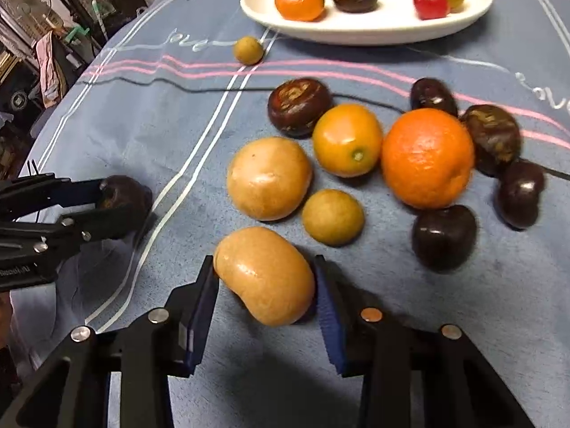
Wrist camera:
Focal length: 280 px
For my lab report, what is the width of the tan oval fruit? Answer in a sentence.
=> That'd be about 3 centimeters.
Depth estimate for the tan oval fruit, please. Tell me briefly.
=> Approximately 10 centimeters.
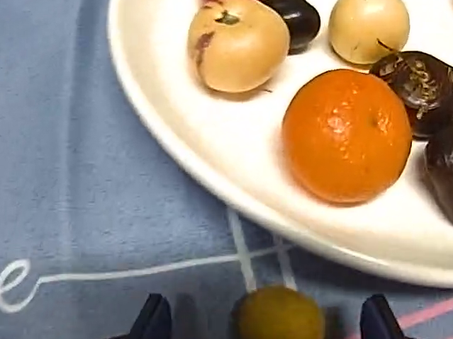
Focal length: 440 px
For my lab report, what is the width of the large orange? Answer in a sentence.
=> That'd be about 4 centimeters.
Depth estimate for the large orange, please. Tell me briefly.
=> Approximately 13 centimeters.
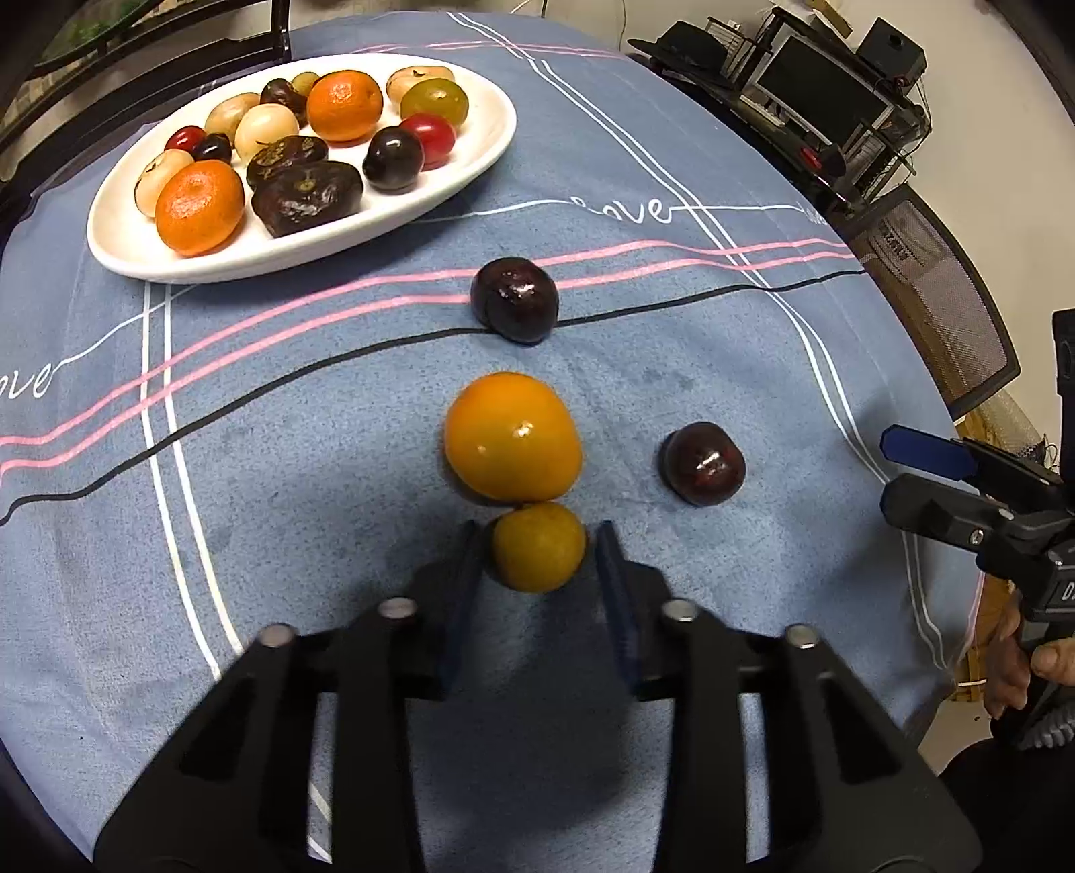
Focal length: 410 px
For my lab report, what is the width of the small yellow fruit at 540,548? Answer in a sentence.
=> That'd be about 3 centimeters.
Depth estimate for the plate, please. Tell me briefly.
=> Approximately 14 centimeters.
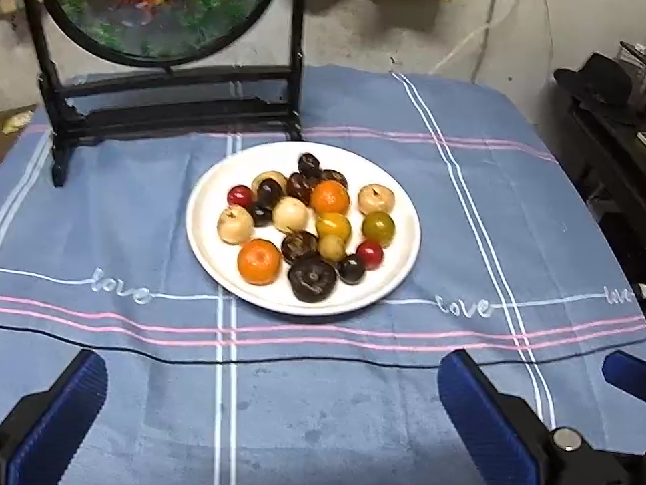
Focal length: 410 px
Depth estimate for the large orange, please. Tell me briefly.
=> Approximately 40 centimeters.
